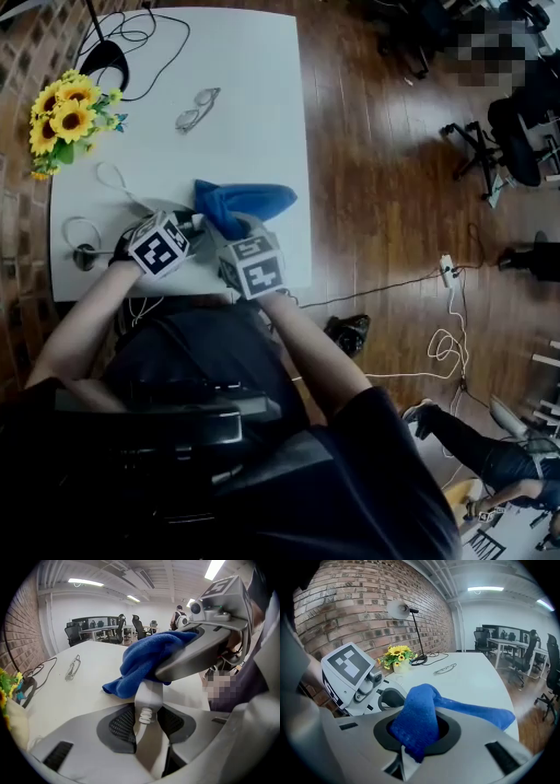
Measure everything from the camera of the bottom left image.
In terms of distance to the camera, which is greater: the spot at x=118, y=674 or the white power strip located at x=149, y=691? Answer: the spot at x=118, y=674
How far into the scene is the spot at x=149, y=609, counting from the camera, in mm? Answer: ~3537 millimeters
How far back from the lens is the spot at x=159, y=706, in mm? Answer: ~73 millimeters
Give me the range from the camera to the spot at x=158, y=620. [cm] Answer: ~375.9 centimeters
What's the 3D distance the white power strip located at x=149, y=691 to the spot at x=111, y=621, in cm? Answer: ~508.5 centimeters
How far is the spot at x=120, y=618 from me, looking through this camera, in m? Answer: ~1.450 meters
